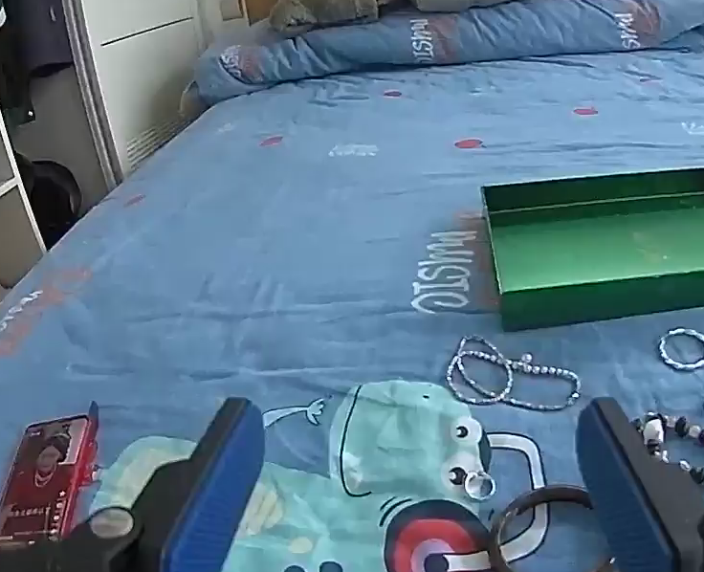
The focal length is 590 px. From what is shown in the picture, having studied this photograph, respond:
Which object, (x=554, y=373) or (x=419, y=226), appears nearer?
(x=554, y=373)

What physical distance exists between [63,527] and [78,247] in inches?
21.24

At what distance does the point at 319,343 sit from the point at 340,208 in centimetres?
27.1

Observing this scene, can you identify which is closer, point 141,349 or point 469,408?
point 469,408

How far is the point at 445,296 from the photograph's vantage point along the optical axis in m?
0.503

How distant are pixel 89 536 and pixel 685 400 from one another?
374 millimetres

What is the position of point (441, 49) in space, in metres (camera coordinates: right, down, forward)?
(0.217, -0.597, 1.386)

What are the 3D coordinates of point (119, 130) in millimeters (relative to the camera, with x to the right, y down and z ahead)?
(-679, -432, 1556)

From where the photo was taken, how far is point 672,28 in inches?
49.85

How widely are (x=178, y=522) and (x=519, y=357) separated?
373 millimetres

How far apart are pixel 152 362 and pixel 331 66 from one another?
1.158 m

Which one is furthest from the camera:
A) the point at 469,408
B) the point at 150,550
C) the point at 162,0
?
the point at 162,0

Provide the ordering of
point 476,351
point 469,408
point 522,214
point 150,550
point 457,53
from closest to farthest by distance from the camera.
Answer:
point 150,550 < point 469,408 < point 476,351 < point 522,214 < point 457,53

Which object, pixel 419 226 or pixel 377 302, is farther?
pixel 419 226

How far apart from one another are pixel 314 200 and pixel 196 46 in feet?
5.095

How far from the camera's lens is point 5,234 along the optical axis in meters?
1.328

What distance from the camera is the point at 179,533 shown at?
3.13 inches

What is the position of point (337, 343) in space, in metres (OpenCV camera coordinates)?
(-0.012, 0.047, 0.479)

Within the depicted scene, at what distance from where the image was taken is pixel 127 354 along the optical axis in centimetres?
53.3

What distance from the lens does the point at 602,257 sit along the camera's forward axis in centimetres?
50.5

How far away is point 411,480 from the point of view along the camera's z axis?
0.352 metres

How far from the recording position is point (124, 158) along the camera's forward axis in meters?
1.588

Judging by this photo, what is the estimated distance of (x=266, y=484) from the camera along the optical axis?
37.1 centimetres
